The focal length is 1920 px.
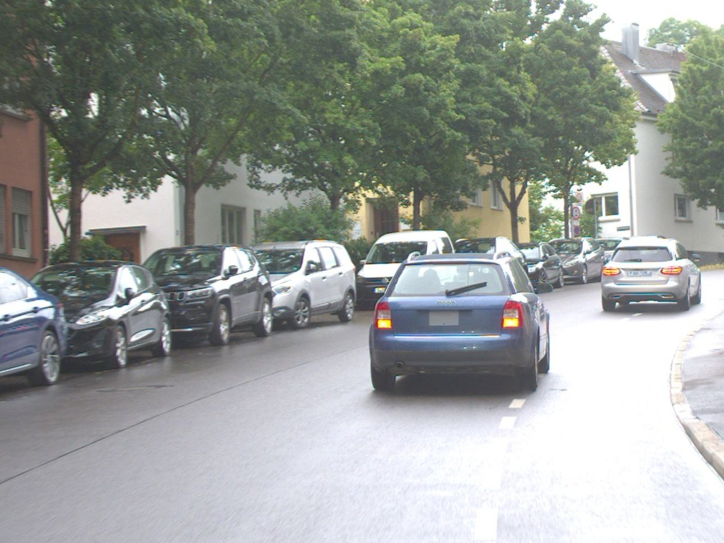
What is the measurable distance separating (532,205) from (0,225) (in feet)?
95.7

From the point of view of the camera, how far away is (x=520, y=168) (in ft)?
220

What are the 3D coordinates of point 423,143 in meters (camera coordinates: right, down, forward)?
(1.64, -3.38, 51.00)

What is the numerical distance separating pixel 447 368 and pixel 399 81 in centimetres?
2795

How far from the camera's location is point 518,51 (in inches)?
2121

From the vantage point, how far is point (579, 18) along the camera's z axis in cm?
6415

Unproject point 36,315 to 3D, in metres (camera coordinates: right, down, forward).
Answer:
(-3.74, 0.50, 22.12)

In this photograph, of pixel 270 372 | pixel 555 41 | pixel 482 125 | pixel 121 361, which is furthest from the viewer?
pixel 555 41

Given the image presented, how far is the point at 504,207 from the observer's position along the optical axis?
69.5 m

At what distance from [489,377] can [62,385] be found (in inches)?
238

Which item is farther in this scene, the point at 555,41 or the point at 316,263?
the point at 555,41

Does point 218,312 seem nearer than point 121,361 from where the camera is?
No

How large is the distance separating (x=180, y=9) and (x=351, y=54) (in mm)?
11262

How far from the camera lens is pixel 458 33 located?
53027mm

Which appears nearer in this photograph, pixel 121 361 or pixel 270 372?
pixel 270 372

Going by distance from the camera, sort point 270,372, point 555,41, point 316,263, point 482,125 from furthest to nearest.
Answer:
point 555,41
point 482,125
point 316,263
point 270,372

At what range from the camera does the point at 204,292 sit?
30.2 metres

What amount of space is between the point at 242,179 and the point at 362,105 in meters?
5.06

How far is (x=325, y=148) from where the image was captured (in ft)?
151

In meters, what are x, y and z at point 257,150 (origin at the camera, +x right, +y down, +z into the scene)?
(-2.34, -2.70, 43.22)

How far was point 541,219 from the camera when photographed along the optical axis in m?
72.8

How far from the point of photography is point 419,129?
47.1m

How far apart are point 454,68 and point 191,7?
1435 centimetres
